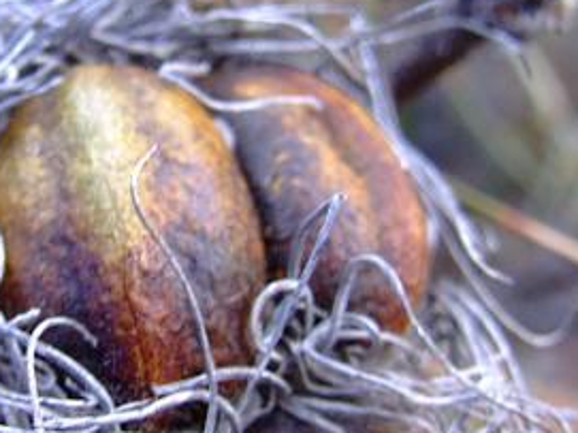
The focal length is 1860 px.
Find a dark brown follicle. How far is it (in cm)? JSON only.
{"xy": [107, 233], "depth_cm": 12.5}
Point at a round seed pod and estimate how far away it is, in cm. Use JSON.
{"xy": [156, 321], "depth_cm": 12.5}
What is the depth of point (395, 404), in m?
0.134
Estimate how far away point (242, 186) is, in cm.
13.1
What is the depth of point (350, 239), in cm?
13.0
